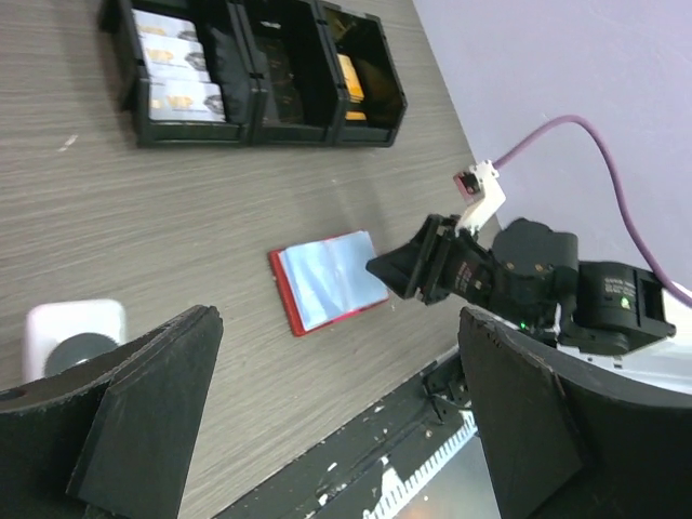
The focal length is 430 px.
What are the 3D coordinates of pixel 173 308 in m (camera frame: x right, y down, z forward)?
(-0.169, 0.046, 0.412)

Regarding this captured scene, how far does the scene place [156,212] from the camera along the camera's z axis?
1.392 feet

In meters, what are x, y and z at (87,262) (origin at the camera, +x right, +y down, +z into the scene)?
(-0.232, 0.000, 0.376)

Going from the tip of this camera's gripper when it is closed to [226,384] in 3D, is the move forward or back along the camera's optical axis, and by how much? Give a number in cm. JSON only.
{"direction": "forward", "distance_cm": 27.6}

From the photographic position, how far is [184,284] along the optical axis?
424 millimetres

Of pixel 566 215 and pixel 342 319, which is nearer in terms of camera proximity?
pixel 342 319

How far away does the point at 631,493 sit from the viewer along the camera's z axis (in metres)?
0.06

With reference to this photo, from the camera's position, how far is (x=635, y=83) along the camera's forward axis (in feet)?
2.12

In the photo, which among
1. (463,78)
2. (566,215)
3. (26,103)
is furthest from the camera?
(463,78)

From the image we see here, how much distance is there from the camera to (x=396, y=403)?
555 millimetres

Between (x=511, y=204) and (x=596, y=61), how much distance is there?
274 mm

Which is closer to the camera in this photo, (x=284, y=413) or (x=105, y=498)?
(x=105, y=498)

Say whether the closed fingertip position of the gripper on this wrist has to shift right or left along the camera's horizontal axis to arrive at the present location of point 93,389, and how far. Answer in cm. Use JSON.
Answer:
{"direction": "left", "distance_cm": 4.1}

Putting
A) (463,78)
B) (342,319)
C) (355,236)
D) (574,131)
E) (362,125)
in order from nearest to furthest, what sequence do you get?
(342,319), (355,236), (362,125), (574,131), (463,78)

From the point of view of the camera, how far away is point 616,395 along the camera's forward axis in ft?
0.22

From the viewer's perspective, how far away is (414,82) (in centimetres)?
76.6

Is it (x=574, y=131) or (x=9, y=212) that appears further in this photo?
(x=574, y=131)

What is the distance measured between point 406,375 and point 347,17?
0.50 metres

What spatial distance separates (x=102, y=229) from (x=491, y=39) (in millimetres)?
735

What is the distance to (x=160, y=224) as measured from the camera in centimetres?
42.5

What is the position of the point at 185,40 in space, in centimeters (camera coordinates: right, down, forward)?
(-18.3, -25.0, 47.6)

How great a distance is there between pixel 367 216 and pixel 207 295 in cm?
26.0

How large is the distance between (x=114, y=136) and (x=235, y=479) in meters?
0.36

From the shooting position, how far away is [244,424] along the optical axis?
42.7 centimetres

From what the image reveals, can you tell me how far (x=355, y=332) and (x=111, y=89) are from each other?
382mm

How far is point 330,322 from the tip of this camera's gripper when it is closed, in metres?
0.37

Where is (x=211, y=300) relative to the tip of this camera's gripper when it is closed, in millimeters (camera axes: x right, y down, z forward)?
(-137, 21, 288)
